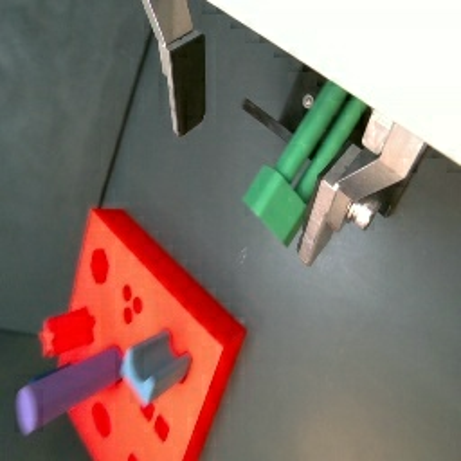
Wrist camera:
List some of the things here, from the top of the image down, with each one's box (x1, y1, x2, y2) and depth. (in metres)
red board with holes: [59, 209, 245, 461]; 0.330 m
purple cylinder: [16, 348, 121, 436]; 0.262 m

